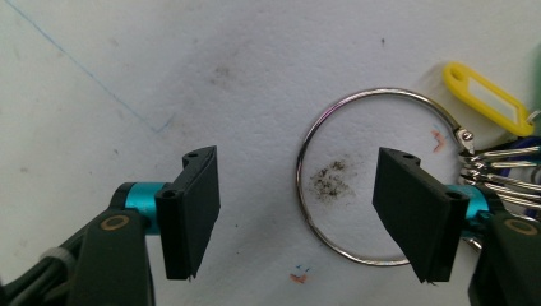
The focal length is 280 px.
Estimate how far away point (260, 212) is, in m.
0.14
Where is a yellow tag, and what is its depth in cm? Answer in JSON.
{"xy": [477, 92], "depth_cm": 12.5}
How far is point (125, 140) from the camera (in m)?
0.14
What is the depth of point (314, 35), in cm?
12.7
